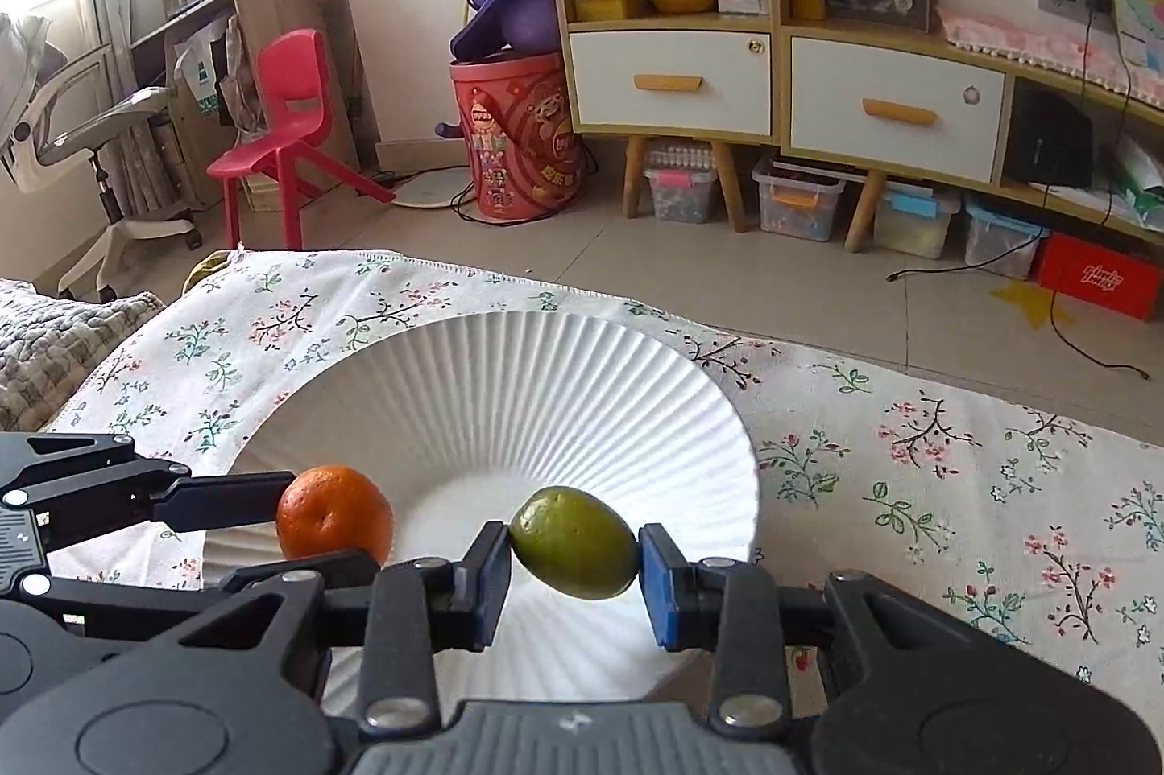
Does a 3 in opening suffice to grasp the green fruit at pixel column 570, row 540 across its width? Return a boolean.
True

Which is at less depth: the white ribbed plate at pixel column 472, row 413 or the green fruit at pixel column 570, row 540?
green fruit

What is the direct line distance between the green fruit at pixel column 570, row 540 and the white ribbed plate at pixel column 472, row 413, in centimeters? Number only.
14.9

